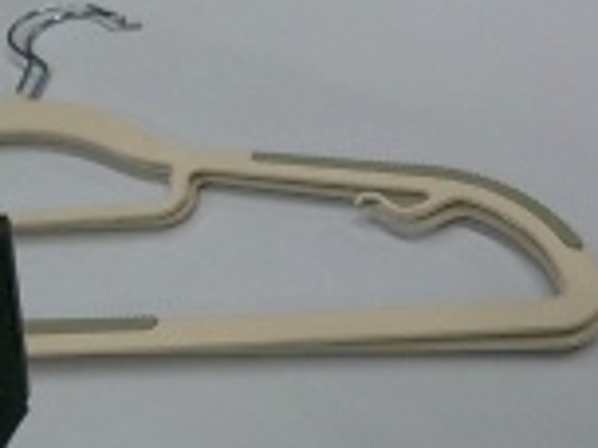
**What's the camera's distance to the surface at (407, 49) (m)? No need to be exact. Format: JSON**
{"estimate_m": 0.37}

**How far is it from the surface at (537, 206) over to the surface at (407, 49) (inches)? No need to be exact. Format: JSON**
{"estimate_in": 4}

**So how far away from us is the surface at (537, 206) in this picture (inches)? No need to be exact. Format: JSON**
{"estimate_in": 11}

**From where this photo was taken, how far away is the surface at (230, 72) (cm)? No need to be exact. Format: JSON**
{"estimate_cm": 37}

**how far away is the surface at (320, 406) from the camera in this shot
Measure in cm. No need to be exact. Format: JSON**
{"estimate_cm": 24}

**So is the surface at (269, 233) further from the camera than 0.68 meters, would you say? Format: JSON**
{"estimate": false}

